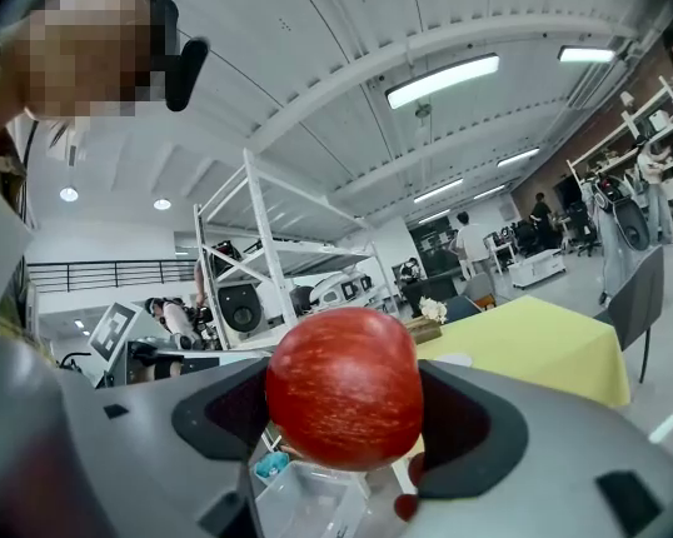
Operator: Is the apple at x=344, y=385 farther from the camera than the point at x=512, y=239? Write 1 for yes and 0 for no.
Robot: 0
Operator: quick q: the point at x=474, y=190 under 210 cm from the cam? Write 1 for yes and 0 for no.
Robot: 0
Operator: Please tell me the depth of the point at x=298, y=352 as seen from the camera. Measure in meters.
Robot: about 0.070 m
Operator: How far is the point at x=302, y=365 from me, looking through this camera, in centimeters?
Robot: about 6.5 cm
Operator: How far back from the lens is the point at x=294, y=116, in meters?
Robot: about 1.432 m
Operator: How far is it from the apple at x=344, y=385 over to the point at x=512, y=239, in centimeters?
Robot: about 592.3 cm
